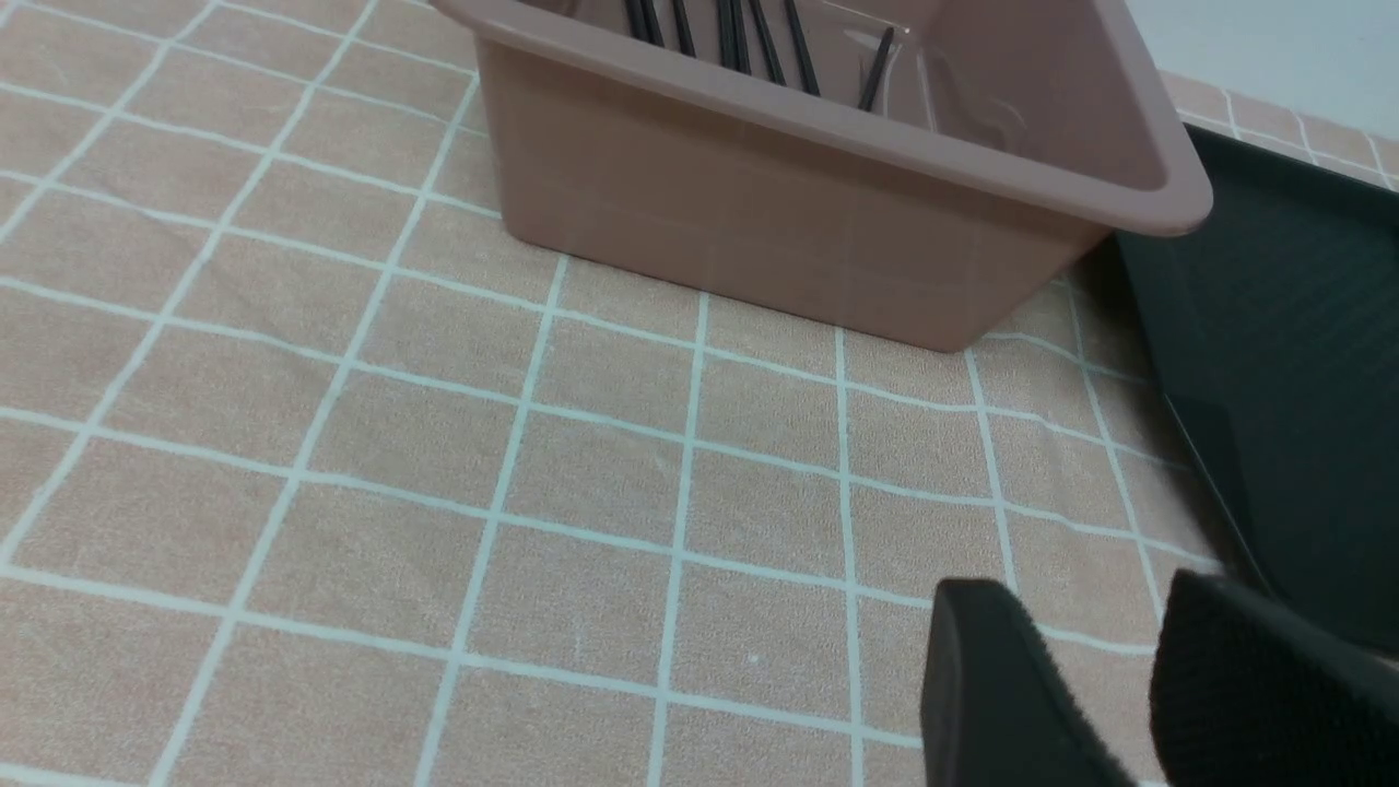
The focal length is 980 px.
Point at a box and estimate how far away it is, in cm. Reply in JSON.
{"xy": [766, 228], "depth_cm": 28.3}
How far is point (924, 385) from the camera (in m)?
0.315
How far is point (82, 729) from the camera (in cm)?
18.3
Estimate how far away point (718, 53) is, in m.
0.412
